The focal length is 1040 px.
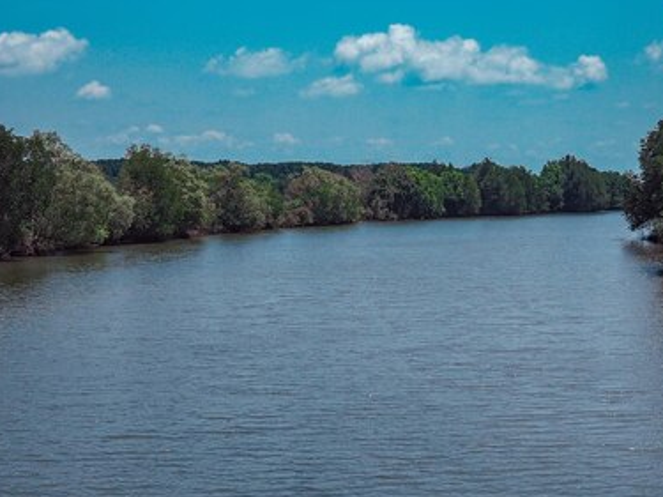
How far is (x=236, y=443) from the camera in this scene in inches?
707

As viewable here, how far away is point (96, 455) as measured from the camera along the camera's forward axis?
17300mm

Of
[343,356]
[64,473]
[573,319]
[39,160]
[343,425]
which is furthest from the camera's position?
[39,160]

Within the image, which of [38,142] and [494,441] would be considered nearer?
[494,441]

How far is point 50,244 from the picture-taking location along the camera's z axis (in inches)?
2933

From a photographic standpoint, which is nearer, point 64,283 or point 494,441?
point 494,441

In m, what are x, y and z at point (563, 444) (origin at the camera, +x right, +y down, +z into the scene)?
(3.89, 3.29, 17.41)

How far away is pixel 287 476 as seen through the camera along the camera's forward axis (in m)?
15.7

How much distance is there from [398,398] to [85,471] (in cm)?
738

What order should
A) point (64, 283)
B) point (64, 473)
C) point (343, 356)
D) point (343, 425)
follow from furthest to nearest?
point (64, 283) > point (343, 356) > point (343, 425) > point (64, 473)

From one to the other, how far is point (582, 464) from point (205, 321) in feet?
70.0

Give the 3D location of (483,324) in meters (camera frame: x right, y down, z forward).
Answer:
(4.89, 2.44, 33.33)

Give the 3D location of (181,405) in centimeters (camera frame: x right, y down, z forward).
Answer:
(-308, 322, 2128)

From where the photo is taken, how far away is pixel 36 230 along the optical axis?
72617 mm

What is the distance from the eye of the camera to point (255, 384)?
23.5 m

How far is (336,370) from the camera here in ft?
82.5

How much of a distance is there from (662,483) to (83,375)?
14.7 m

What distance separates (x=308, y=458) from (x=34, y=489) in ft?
13.9

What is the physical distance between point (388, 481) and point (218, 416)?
5.70 meters

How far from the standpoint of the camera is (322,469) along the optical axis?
16.1 m

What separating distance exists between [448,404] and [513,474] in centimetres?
530

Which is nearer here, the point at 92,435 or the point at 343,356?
the point at 92,435

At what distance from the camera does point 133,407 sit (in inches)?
834
